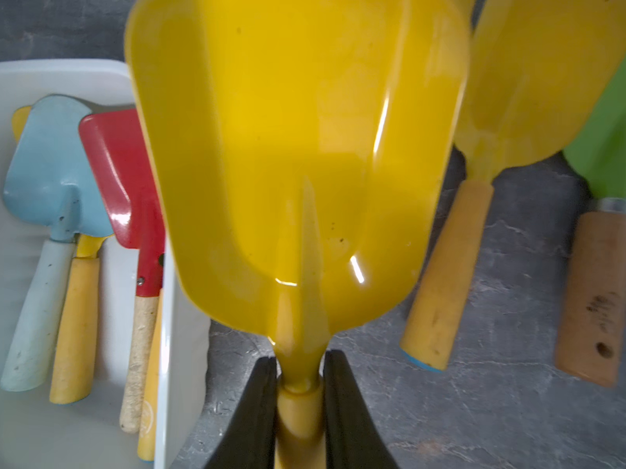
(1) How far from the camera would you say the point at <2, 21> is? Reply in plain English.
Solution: The point at <2, 21> appears at a camera distance of 21.1 centimeters.
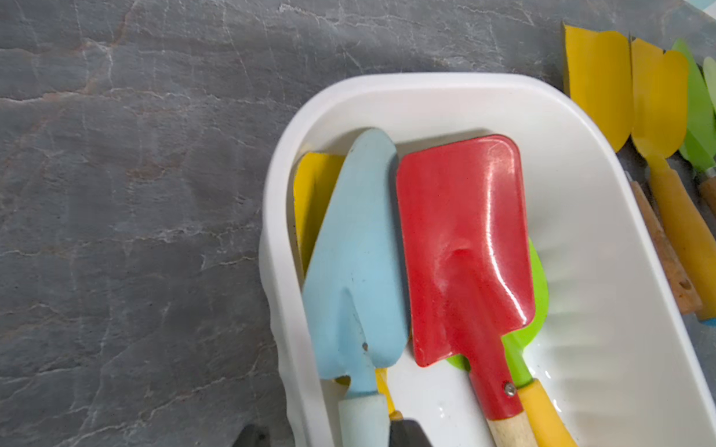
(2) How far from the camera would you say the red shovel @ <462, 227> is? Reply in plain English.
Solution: The red shovel @ <462, 227> appears at a camera distance of 18.4 centimeters.
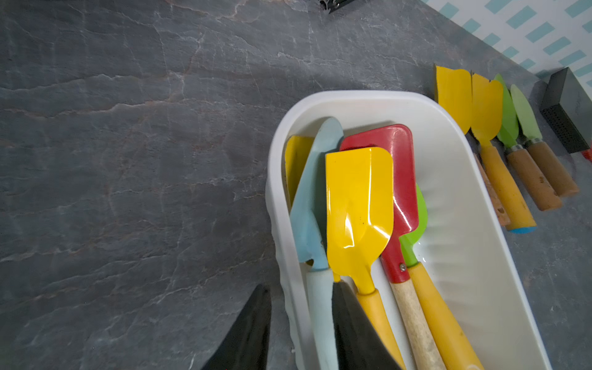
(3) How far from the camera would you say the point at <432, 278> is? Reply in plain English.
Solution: The point at <432, 278> appears at a camera distance of 20.4 centimeters.
